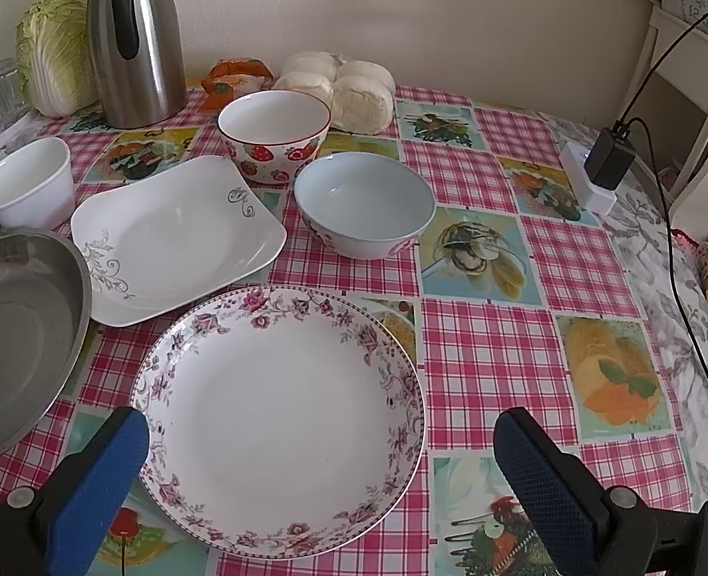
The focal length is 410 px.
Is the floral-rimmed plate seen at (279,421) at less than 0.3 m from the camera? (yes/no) Yes.
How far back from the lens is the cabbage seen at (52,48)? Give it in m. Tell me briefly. Somewhere near 0.367 m.
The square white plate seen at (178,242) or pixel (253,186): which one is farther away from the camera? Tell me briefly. It would be pixel (253,186).
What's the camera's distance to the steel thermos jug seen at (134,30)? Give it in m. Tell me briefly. Roughly 0.333 m.
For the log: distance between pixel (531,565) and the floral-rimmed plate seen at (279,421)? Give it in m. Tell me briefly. It's about 0.192 m.
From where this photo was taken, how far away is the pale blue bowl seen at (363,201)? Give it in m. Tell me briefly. 0.350 m from the camera.
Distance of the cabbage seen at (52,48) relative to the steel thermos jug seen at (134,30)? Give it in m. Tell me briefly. About 0.174 m.
